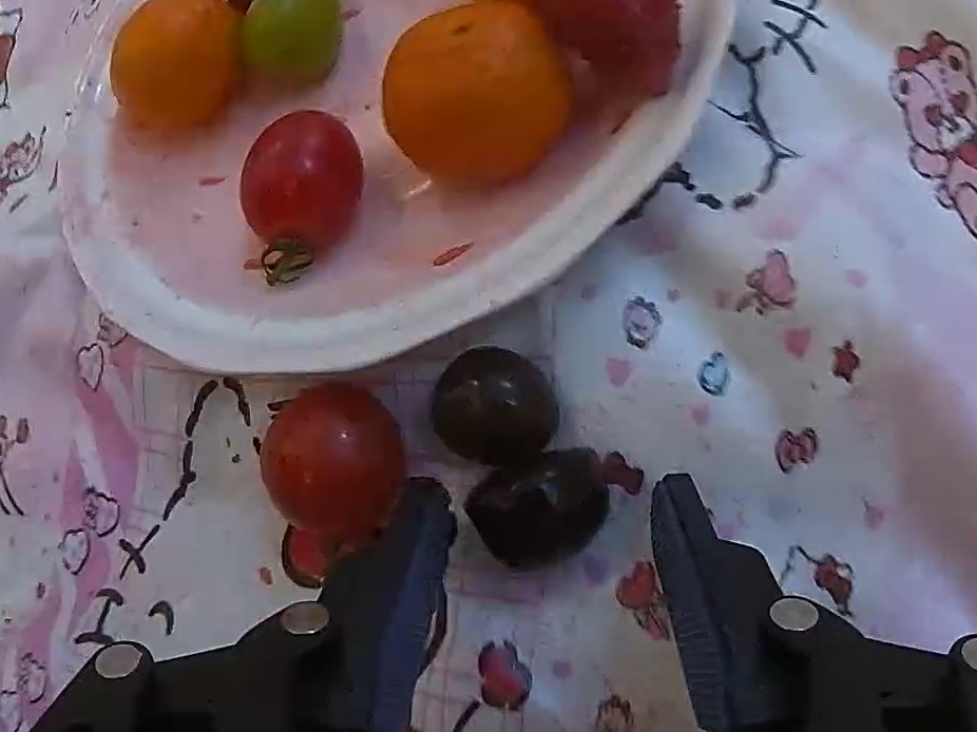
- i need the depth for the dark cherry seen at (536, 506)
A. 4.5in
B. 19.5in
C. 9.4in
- A.
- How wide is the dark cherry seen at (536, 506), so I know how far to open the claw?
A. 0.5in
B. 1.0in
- B.
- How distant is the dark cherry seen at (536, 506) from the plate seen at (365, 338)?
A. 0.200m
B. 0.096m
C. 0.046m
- C.
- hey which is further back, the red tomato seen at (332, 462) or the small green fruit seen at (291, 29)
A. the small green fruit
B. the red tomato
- A.
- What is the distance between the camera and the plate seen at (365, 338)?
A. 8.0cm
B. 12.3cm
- B.
